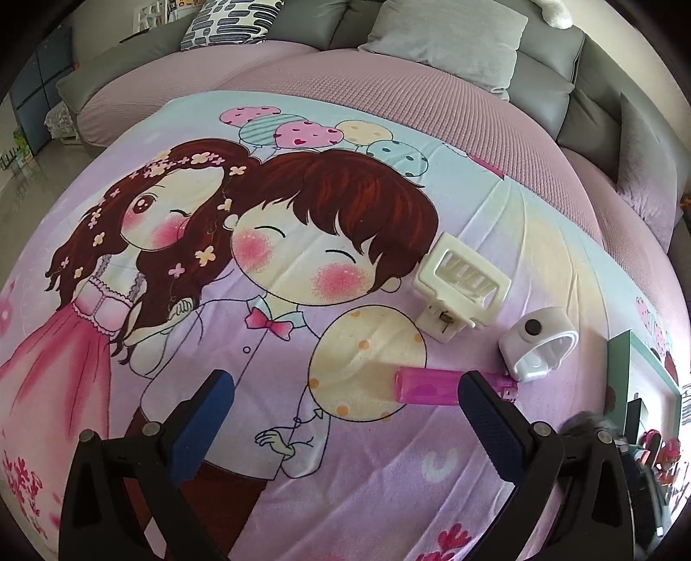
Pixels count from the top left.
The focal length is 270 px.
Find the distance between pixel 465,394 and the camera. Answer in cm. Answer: The range from the camera to pixel 465,394 is 10.1 centimetres.
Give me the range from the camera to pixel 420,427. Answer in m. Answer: The depth of pixel 420,427 is 0.123 metres.
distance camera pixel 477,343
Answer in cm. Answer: Measured from the camera, pixel 477,343 is 14.7 centimetres away.
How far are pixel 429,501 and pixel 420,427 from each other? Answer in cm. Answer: The segment joining pixel 429,501 and pixel 420,427 has a length of 4.4 centimetres.
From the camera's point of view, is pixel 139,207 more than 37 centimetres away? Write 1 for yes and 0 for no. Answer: 0
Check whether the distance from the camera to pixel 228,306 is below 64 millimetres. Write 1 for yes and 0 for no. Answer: 0
